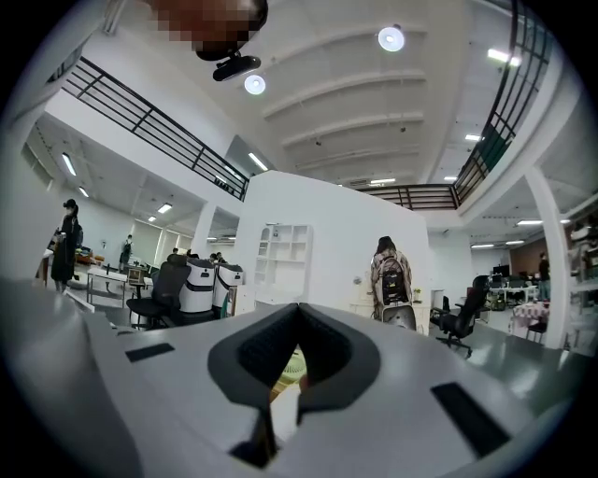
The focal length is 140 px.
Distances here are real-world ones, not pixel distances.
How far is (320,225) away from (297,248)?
573 millimetres

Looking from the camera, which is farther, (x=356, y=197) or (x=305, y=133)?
(x=305, y=133)

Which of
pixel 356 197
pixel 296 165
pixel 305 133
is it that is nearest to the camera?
pixel 356 197

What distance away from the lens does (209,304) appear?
1.965m

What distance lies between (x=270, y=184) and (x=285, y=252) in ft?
5.991

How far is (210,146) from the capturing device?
2.927 meters

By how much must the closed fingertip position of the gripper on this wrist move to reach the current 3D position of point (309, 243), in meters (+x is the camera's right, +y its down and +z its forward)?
(0.170, 0.059, 2.222)

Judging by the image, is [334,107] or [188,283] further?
[334,107]

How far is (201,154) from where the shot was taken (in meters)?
2.657

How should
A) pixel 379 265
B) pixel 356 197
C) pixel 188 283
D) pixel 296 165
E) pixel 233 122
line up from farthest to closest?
pixel 296 165 > pixel 233 122 > pixel 356 197 > pixel 188 283 > pixel 379 265

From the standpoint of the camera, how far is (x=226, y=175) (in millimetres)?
3883

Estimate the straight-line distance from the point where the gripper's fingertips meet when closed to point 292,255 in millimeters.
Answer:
2334

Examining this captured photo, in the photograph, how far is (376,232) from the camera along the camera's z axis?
6.611ft

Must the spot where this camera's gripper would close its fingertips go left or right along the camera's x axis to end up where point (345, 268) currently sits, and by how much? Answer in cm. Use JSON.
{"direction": "right", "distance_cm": 69.4}

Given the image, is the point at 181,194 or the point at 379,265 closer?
the point at 379,265

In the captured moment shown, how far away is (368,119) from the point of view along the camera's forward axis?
3606mm

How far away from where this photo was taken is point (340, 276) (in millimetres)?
2045

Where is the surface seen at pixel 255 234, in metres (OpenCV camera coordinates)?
(-0.968, -0.036, 2.996)

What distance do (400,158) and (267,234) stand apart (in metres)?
6.116

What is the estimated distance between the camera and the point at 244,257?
295.2 cm

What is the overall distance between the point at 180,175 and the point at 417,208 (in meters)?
5.633

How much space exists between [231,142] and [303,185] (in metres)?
2.765

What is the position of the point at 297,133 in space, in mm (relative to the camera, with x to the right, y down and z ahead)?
(-90, -4020, 4760)

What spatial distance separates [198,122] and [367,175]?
6909mm

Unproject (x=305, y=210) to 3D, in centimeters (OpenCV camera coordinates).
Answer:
(9.8, -49.4, 265.0)

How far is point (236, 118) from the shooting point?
11.255 feet

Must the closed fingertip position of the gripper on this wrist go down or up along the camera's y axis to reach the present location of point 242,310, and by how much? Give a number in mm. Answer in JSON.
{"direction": "down", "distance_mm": 1051}
